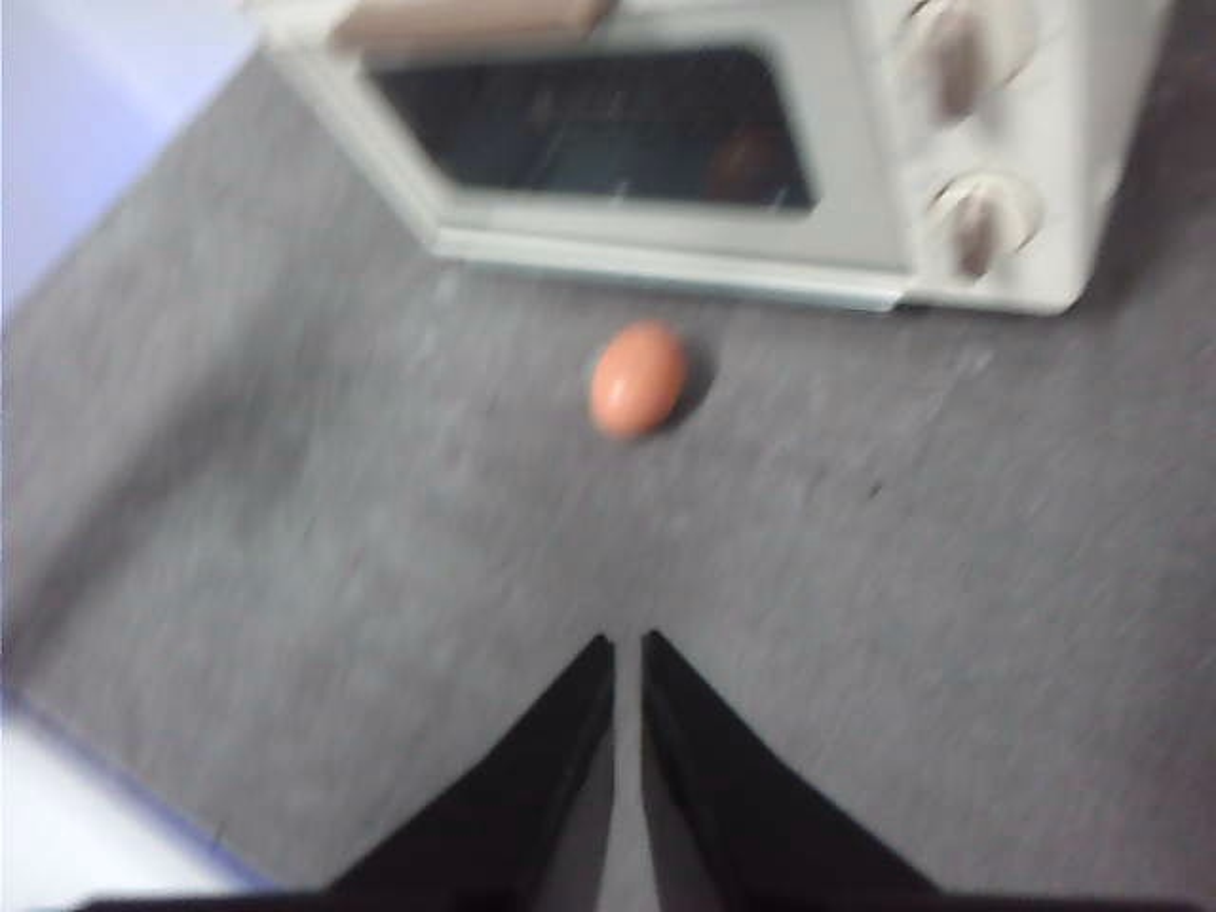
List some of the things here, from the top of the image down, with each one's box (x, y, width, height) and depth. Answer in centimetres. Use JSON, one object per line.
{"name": "white toaster oven", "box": [247, 0, 921, 314], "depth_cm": 32.0}
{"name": "orange egg-shaped object", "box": [589, 321, 99, 118], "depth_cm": 40.1}

